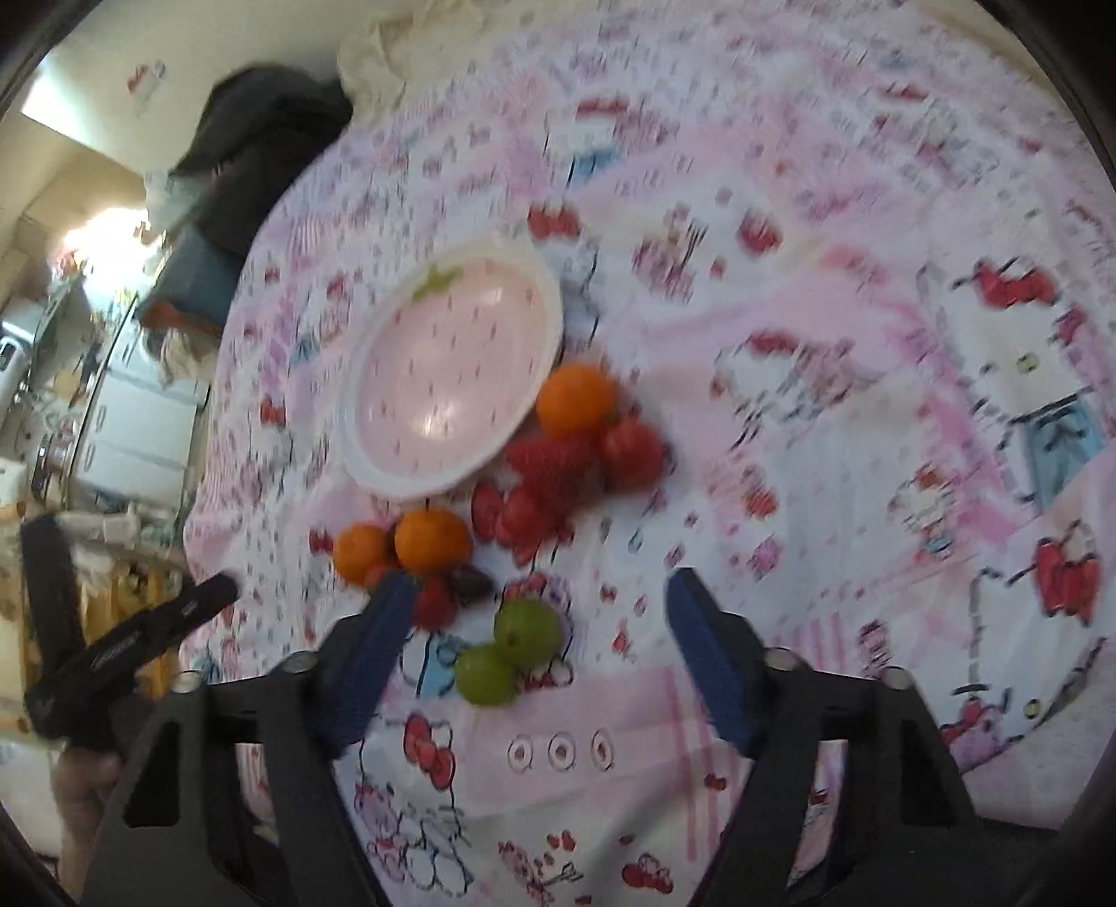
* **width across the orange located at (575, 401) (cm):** 4
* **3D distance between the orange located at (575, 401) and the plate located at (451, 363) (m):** 0.14
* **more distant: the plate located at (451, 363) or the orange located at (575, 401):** plate
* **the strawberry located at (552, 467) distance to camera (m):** 0.19
